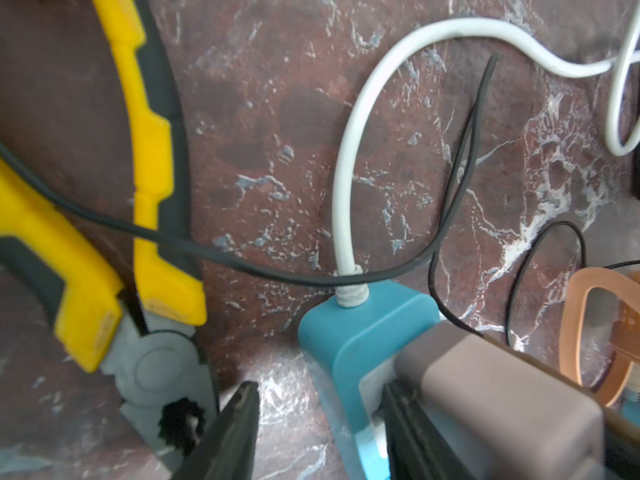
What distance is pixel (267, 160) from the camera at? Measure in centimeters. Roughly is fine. Estimated at 10 cm.
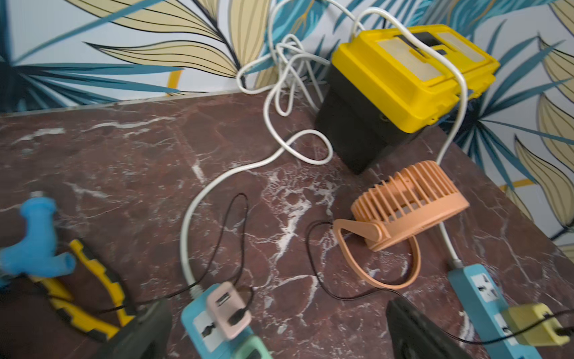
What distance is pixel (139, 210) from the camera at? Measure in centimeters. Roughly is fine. Estimated at 29 cm.
